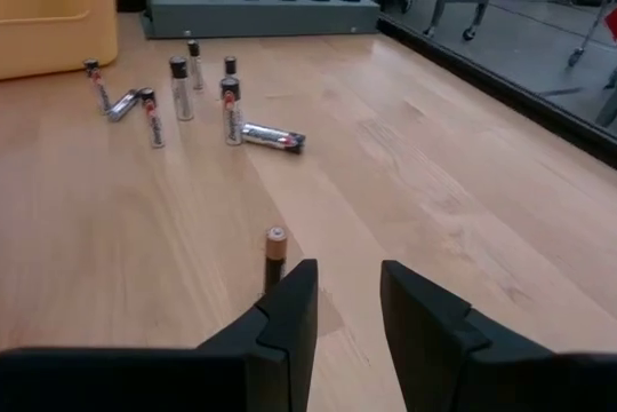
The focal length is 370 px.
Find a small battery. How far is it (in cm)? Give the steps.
Location: (287, 141)
Edges: (241, 129), (303, 145)
Apparent size = √((303 − 241)² + (145 − 129)²) = 64 px
True size ≈ 5.1 cm
Distance from the camera = focal length × true size ÷ apparent size = 370 × 5.1 ÷ 64 = 29.5 cm
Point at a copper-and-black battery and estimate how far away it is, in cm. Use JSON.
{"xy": [274, 269], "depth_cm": 17.6}
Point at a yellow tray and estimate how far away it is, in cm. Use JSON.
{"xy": [15, 38], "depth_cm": 31.0}
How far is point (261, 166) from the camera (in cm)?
27.5
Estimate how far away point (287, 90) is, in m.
0.379
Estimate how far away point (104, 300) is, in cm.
17.8
